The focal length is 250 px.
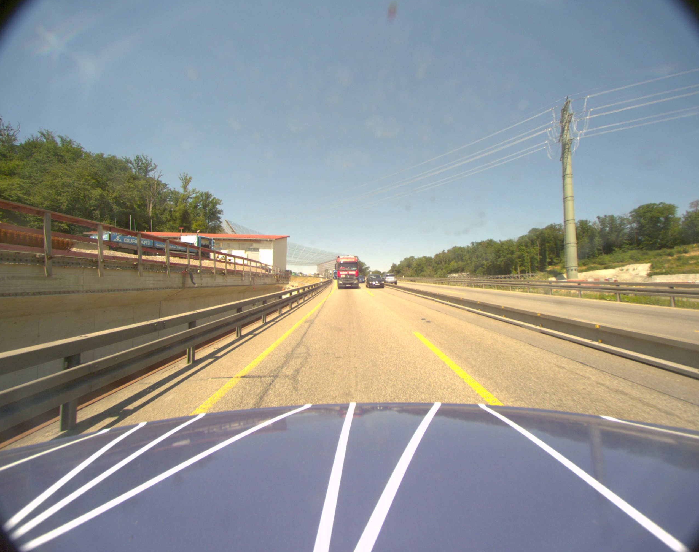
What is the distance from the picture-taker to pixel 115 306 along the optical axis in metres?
10.4

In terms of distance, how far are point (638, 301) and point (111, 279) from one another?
72.4 feet

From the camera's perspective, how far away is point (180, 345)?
396 centimetres

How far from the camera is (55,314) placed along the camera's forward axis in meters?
8.34

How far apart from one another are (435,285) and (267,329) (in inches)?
1073

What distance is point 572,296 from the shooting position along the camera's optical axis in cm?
1494

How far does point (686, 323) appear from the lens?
23.7ft

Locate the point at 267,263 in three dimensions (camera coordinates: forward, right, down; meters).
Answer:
(33.51, -10.85, -1.70)

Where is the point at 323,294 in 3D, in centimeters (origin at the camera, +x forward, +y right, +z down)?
(2222, -225, 166)

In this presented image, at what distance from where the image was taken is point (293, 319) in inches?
393

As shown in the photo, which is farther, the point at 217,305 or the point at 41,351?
the point at 217,305

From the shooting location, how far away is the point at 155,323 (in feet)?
42.2

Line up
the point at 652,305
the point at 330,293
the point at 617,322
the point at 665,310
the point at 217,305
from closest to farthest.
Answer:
the point at 617,322, the point at 665,310, the point at 652,305, the point at 217,305, the point at 330,293

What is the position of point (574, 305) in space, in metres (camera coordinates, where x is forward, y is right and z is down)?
(11.37, 10.37, 1.37)

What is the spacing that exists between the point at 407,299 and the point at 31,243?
16030 mm

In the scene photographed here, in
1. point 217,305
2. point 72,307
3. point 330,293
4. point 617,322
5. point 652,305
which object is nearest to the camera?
point 617,322

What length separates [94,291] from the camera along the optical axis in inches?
341

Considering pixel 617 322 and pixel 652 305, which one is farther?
pixel 652 305

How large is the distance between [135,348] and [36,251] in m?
8.39

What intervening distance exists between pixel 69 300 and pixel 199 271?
684cm

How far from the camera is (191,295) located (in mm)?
14899

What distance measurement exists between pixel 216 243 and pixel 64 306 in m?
27.2
